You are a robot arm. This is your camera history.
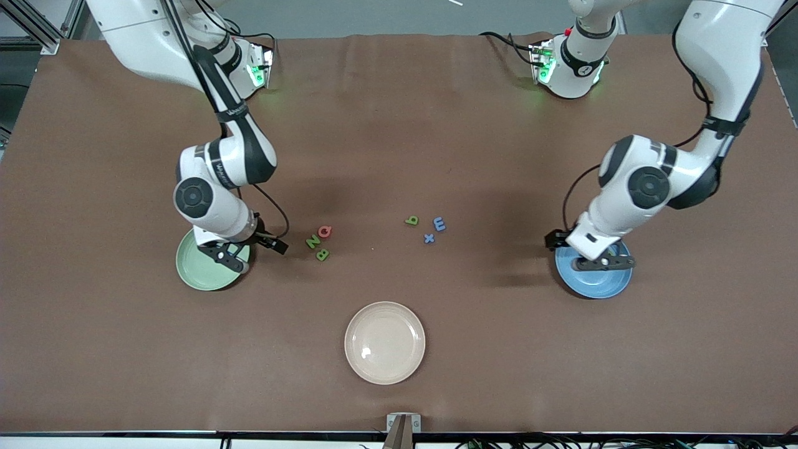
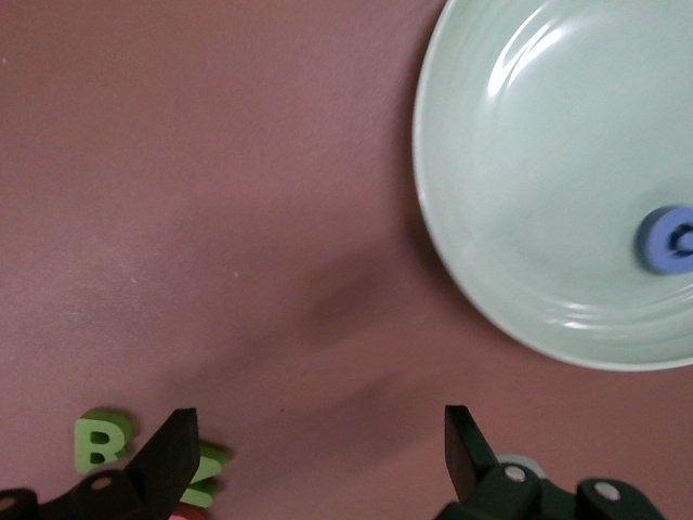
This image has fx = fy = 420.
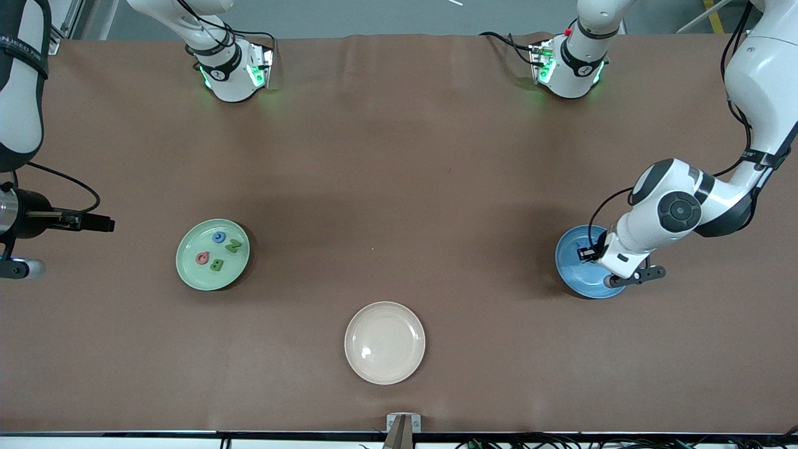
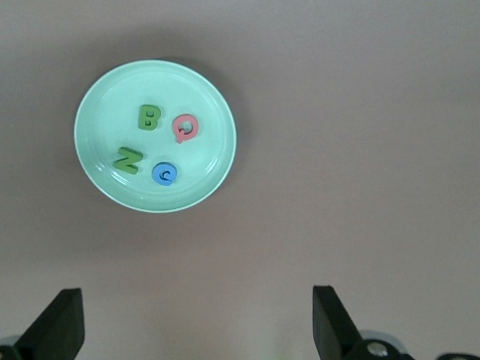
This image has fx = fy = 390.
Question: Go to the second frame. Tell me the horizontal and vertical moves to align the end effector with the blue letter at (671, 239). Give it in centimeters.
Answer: right by 15.7 centimeters, then up by 6.6 centimeters

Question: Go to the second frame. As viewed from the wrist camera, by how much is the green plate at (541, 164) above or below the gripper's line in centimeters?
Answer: up by 10.0 centimeters

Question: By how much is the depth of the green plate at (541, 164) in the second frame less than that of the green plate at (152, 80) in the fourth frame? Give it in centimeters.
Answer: 28.9 centimeters

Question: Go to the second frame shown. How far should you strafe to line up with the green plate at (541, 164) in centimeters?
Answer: right by 9.7 centimeters

